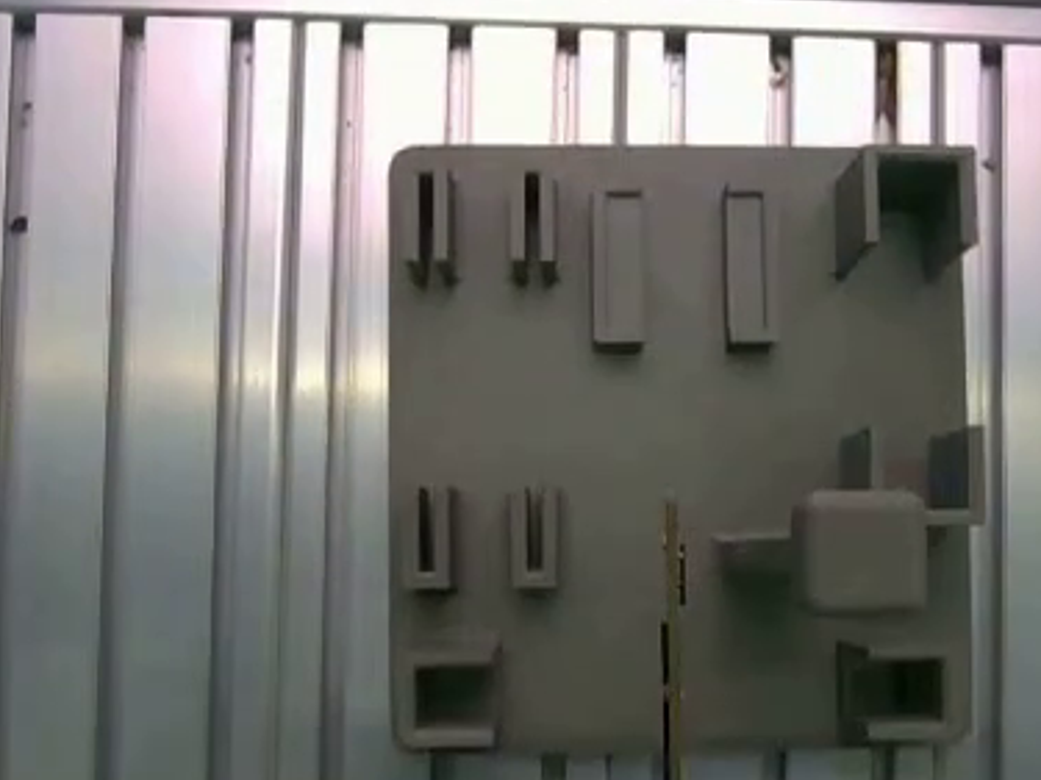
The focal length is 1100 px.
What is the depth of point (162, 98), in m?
0.40
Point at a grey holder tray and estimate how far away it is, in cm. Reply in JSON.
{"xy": [720, 331], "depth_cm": 39.3}
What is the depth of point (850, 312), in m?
0.40
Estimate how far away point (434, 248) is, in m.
0.37
